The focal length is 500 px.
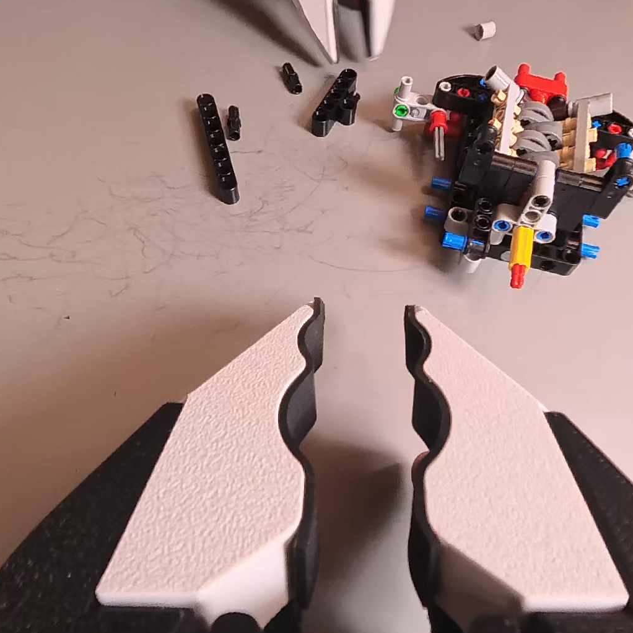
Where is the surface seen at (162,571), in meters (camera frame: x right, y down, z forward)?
(-0.020, 0.034, 0.066)

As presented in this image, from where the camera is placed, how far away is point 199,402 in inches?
3.83

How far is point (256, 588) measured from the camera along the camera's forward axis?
0.217ft

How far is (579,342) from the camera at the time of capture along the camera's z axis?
17.9 centimetres

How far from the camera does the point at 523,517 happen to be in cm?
6.8

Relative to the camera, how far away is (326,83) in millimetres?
247

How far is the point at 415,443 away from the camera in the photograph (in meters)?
0.16

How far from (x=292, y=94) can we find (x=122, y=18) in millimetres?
94

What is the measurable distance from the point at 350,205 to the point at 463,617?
0.17m

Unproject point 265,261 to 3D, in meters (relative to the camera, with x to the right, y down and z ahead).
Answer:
(-0.017, -0.020, 0.196)

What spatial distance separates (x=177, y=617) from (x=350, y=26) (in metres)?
0.28

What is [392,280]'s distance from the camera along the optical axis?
0.631 feet

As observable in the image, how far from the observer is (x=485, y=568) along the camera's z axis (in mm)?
62

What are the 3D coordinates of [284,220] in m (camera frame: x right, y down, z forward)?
(-0.010, -0.038, 0.206)

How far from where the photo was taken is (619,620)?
5.4cm
